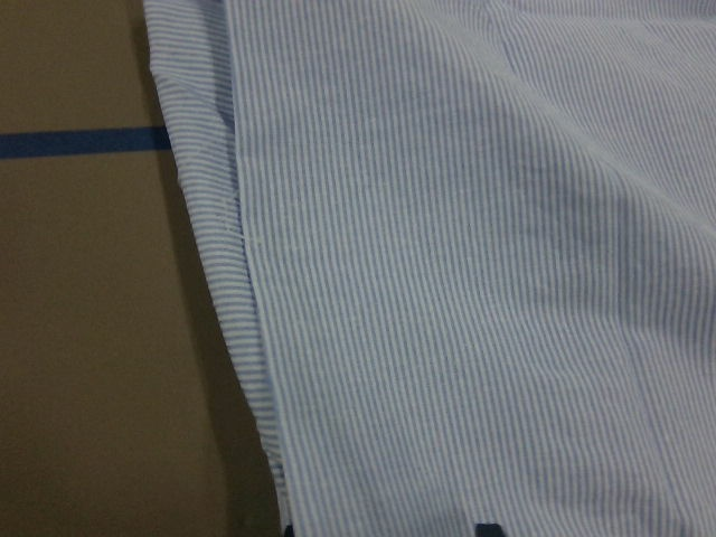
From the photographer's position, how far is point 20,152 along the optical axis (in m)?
0.179

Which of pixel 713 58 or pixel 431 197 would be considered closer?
pixel 431 197

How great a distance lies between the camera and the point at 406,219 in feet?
0.605

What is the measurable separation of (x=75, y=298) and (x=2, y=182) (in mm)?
49

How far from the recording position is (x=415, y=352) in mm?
170

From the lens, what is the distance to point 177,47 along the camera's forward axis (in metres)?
0.190

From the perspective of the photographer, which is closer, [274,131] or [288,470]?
[288,470]

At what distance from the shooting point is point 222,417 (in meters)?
0.164

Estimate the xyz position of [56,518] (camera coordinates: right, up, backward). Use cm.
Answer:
(-8.5, -6.9, -14.5)

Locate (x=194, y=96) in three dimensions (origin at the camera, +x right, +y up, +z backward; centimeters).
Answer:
(-5.9, 6.3, -18.6)

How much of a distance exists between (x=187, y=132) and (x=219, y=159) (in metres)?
0.015

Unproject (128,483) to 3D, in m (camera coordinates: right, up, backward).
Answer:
(-0.067, -0.062, -0.152)

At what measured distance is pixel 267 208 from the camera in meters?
0.177

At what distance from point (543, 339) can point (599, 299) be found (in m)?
0.028

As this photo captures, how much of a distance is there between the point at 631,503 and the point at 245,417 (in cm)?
12.7

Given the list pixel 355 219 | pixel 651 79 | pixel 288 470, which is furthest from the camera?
pixel 651 79

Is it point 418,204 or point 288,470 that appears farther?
point 418,204

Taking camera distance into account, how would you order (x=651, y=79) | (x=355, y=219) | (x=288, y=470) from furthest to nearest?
1. (x=651, y=79)
2. (x=355, y=219)
3. (x=288, y=470)

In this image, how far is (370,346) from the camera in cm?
16.8

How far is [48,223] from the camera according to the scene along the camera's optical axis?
17.3cm

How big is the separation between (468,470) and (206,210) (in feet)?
0.386

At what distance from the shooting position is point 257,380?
15.9cm

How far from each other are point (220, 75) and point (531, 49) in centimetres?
13.4
